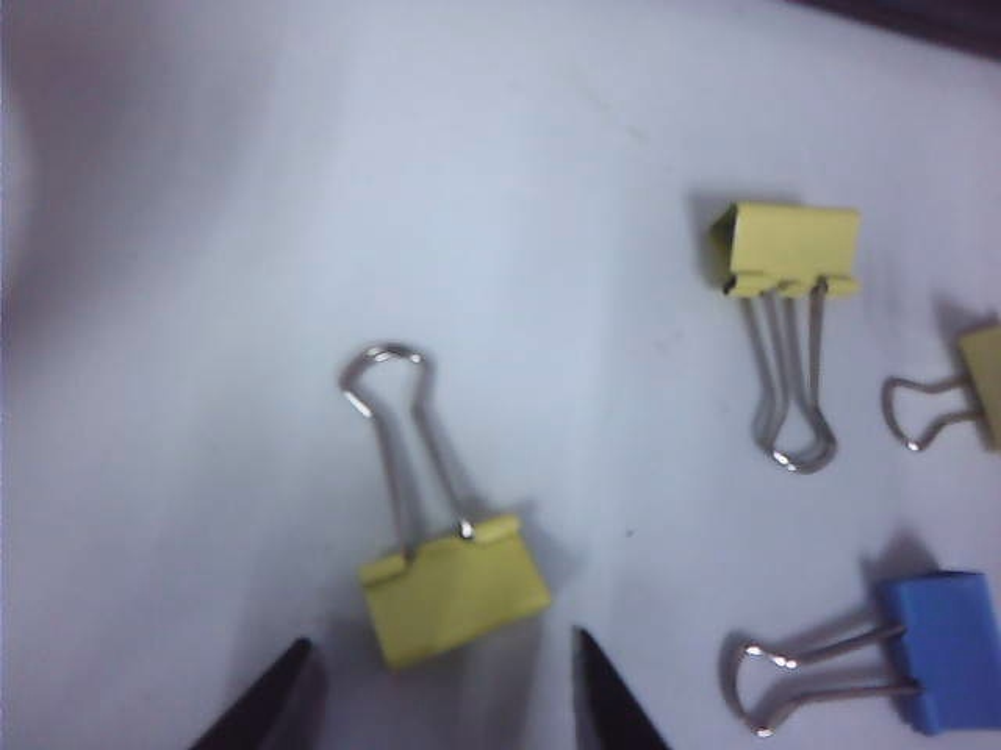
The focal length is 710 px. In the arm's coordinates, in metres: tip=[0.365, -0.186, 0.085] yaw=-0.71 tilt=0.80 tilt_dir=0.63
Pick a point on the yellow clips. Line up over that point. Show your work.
Yellow clips: at (455, 586)
Spot straight below the gripper: (440, 657)
Error right in the picture ≈ 0.002 m
Error up in the picture ≈ 0.010 m
Picture right, in the arm's axes = (cos(yaw), sin(yaw)) = (cos(-0.71), sin(-0.71)) = (0.758, -0.652)
Picture up, in the arm's axes = (-sin(yaw), cos(yaw)) = (0.652, 0.758)
Move = error right × picture right + error up × picture up = 0.002 × (0.758, -0.652) + 0.010 × (0.652, 0.758) = (0.008, 0.006) m
New position = tip + move = (0.365, -0.186) + (0.008, 0.006) = (0.373, -0.180) m
Distance to move = √(0.008² + 0.006²) = 0.010 m
Already lined up (within 0.02 m)? 0.010 < 0.02, so yes
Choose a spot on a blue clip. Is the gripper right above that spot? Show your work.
Blue clip: at (939, 647)
Spot straight below the gripper: (440, 657)
Error right in the picture ≈ 0.080 m
Error up in the picture ≈ 0.002 m
Picture right, in the arm's axes = (cos(yaw), sin(yaw)) = (cos(-0.71), sin(-0.71)) = (0.758, -0.652)
Picture up, in the arm's axes = (-sin(yaw), cos(yaw)) = (0.652, 0.758)
Move = error right × picture right + error up × picture up = 0.080 × (0.758, -0.652) + 0.002 × (0.652, 0.758) = (0.062, -0.051) m
New position = tip + move = (0.365, -0.186) + (0.062, -0.051) = (0.427, -0.237) m
Distance to move = √(0.062² + (-0.051)²) = 0.080 m
Lined up (within 0.02 m)? 0.080 ≥ 0.02, so no
